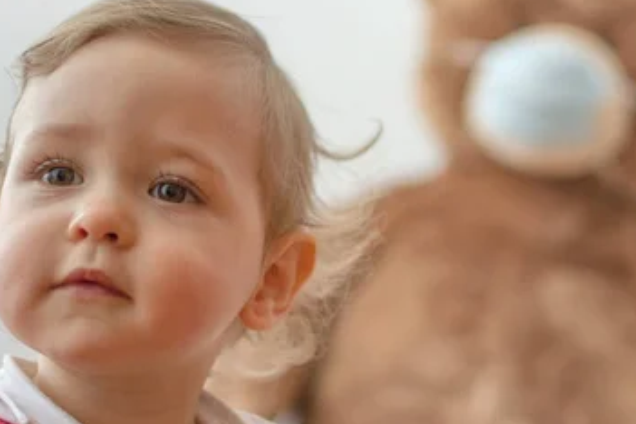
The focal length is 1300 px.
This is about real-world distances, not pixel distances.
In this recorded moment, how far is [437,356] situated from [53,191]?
0.74 meters

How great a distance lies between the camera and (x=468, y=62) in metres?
1.41

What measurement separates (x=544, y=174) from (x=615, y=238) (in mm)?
103

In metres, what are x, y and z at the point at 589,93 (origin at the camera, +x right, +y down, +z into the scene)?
(0.28, -0.12, 1.33)

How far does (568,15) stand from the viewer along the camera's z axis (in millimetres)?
1377

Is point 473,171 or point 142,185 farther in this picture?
point 473,171

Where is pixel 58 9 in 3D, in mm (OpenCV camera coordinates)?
(-290, -226, 1450)

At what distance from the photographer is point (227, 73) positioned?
676 mm

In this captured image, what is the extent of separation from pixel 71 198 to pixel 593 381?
0.81 meters

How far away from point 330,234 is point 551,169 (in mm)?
554

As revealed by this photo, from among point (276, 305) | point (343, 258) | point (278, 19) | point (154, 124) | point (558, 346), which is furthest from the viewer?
point (278, 19)

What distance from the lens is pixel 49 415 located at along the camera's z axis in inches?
25.0

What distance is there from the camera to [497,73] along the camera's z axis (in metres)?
1.35

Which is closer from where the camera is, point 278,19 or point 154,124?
point 154,124

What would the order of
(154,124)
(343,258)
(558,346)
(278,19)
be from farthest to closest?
(278,19) → (558,346) → (343,258) → (154,124)

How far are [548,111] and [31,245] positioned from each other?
0.82 m

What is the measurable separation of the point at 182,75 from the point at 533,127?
750 millimetres

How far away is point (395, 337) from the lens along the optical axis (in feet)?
4.37

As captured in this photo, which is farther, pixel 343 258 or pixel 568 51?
pixel 568 51

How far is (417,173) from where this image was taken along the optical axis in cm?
149

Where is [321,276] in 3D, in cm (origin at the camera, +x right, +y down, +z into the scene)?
(0, 4, 87)

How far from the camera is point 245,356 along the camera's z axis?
89cm

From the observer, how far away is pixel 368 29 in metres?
1.60
